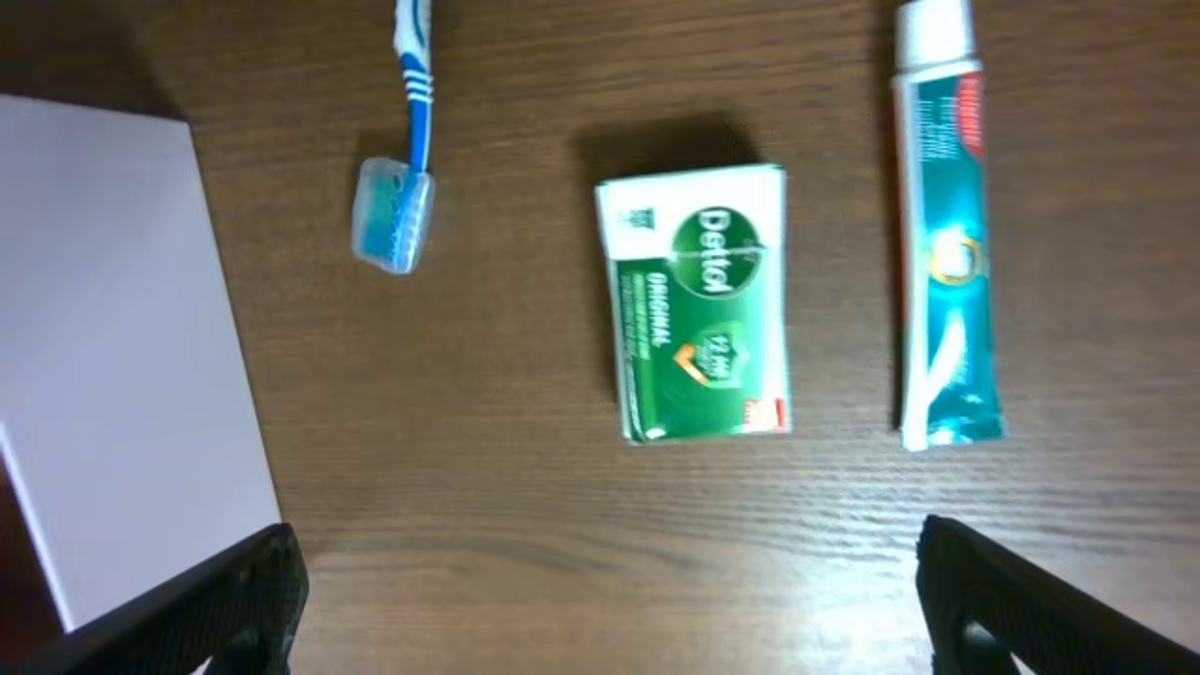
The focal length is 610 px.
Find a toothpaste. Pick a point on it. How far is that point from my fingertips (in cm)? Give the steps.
Where the fingertips would meet: at (593, 559), depth ≈ 9.5 cm
Toothpaste: at (951, 400), depth ≈ 20.7 cm
Ahead = object depth - fingertip depth = 20.7 - 9.5 = 11.2 cm
Right of the fingertips ≈ 12.3 cm
Down from the fingertips ≈ -1.3 cm
Distance = √(ahead² + right² + down²) = √(11.2² + 12.3² + (-1.3)²) = 16.7 cm
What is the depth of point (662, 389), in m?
0.199
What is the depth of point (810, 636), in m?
0.245
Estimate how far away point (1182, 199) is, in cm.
19.7
